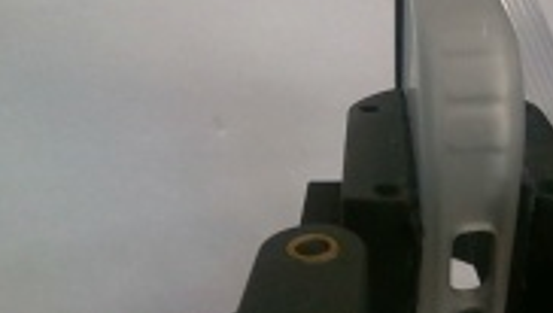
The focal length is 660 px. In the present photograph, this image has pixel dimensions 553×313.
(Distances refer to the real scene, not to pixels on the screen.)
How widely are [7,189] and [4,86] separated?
0.029 m

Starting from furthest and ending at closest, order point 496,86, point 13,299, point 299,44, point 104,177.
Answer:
point 299,44
point 104,177
point 13,299
point 496,86

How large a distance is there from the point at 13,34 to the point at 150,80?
4.0 centimetres

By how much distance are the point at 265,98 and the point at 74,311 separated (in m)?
0.097

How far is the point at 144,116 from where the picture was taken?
0.683 feet

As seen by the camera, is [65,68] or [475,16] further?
[65,68]

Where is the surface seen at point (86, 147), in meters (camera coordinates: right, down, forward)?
(-0.052, -0.003, 0.194)

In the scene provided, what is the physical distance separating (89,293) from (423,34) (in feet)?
0.433

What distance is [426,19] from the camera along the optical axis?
0.081 metres

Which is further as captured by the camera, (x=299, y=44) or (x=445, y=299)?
(x=299, y=44)

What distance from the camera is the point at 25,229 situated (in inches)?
7.02

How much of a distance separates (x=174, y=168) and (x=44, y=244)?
0.147 ft

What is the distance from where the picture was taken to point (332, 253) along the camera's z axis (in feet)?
0.246

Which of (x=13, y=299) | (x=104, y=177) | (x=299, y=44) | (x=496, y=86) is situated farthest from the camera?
(x=299, y=44)

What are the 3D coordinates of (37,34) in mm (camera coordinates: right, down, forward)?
(-66, -35, 197)

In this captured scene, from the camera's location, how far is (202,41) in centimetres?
23.0

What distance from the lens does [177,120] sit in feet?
0.705

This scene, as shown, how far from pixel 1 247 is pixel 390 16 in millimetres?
193

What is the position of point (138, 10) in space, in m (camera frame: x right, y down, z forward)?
(-0.043, -0.047, 0.219)

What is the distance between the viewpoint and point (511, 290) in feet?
0.265

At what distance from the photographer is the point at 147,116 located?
0.209 metres

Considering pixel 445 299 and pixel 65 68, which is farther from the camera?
pixel 65 68

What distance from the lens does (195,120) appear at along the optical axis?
0.219m
